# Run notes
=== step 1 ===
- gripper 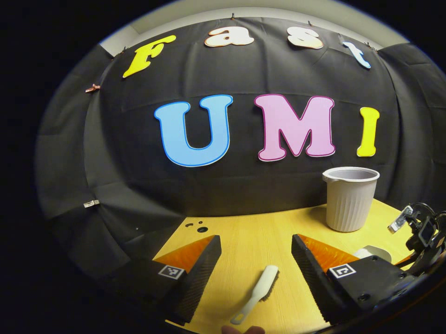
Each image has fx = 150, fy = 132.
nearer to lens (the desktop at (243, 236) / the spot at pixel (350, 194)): the spot at pixel (350, 194)
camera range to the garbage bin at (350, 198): 37.0 cm
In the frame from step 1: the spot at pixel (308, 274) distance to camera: 7.2 cm
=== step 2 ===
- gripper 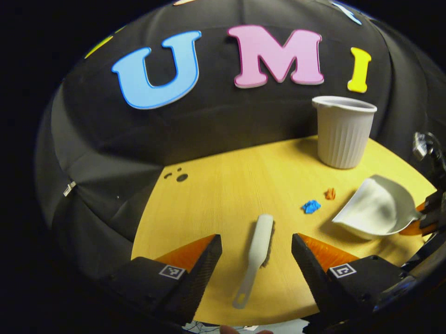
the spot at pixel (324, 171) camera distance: 45.5 cm
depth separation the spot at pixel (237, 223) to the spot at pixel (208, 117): 16.1 cm
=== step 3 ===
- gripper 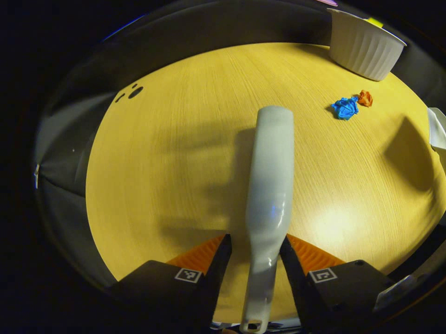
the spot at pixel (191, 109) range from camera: 24.1 cm
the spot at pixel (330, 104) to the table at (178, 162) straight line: 26.7 cm
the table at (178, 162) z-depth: 20.6 cm
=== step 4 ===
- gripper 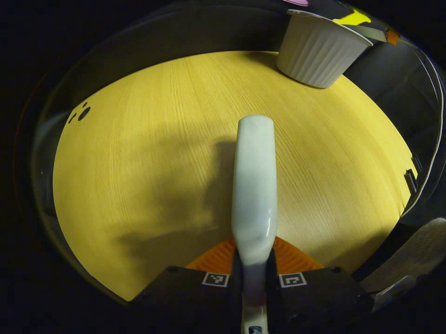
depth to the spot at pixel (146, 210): 18.1 cm
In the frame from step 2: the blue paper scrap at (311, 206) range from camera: 33.8 cm
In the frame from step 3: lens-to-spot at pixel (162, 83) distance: 31.7 cm
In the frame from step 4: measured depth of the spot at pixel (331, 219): 17.0 cm
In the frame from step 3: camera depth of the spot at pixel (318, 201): 14.1 cm
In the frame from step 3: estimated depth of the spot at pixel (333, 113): 17.5 cm
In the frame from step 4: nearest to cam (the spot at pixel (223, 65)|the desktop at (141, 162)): the desktop at (141, 162)
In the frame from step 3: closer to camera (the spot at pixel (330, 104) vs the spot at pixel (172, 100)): the spot at pixel (330, 104)
